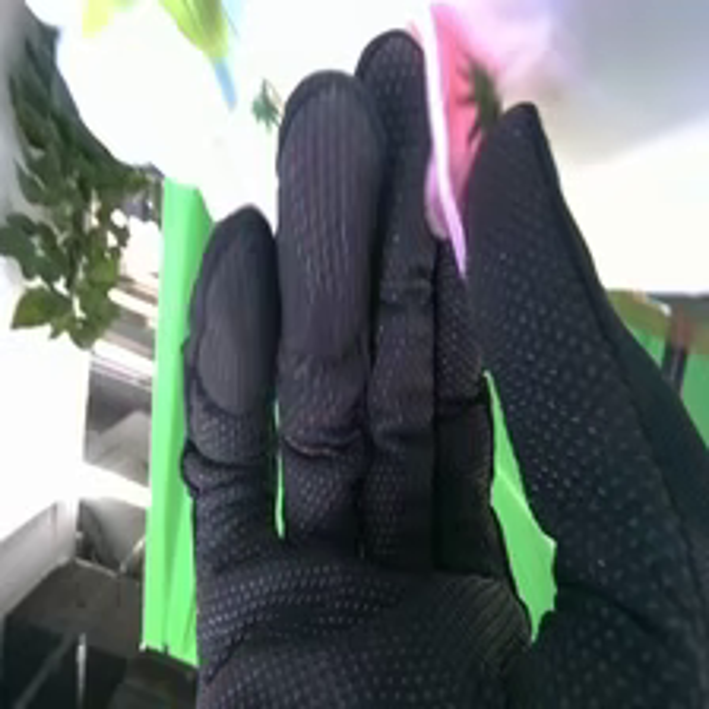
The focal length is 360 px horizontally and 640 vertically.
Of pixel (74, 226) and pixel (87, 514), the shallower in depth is pixel (74, 226).
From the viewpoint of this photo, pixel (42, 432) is 2.82 m away.
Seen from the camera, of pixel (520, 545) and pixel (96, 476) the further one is pixel (96, 476).
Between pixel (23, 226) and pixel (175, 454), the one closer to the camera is pixel (175, 454).
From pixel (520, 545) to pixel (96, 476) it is 3.75 m.
